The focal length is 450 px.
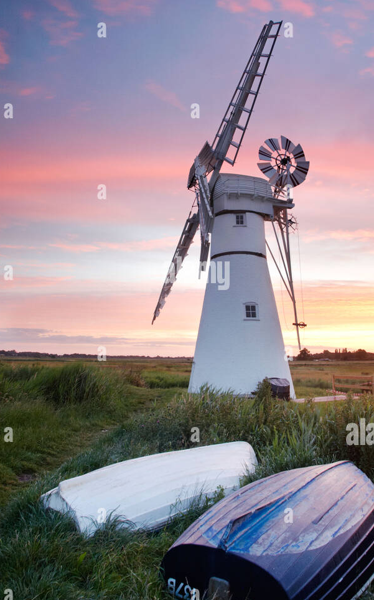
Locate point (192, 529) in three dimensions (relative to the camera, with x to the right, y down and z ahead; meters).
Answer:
(0.05, 2.13, 4.18)

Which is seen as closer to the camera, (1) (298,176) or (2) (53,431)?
(2) (53,431)

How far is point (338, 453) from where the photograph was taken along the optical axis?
21.8 ft

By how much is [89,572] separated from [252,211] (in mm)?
15643

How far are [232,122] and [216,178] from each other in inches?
101

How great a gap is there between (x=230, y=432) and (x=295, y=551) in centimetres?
544

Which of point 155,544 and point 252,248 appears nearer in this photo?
point 155,544

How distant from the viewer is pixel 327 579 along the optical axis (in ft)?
11.9

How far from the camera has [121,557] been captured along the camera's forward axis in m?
4.51

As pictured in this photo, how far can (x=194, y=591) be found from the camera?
3.79 meters

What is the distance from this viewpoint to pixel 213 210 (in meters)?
18.5

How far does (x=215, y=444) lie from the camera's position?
789 cm

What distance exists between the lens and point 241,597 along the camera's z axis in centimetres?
360

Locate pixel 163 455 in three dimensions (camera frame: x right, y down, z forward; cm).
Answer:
(-36, 246, 716)

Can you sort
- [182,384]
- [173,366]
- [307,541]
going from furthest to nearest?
1. [173,366]
2. [182,384]
3. [307,541]

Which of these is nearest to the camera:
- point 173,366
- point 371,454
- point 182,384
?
point 371,454

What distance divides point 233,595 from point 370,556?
4.60ft

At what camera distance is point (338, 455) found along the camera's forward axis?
6.64m

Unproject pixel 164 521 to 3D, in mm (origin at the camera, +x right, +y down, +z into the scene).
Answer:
(-265, 2649, 5415)

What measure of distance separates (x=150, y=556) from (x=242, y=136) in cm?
1714

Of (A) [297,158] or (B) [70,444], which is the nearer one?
(B) [70,444]

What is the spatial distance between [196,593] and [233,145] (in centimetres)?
1762

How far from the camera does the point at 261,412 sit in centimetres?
954
